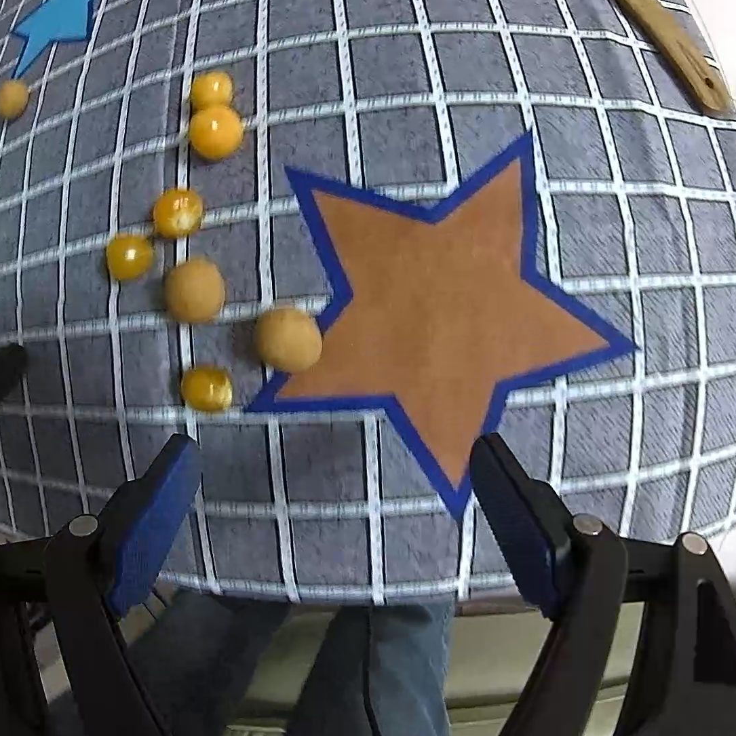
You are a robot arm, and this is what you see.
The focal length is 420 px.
Q1. Seen from in front of a backlit sign showing this photo, does the tan ball appear to the left or right of the brown star?
A1. left

Q2. Going to the tan ball after the brown star, would the gripper head left or right?
A2. left

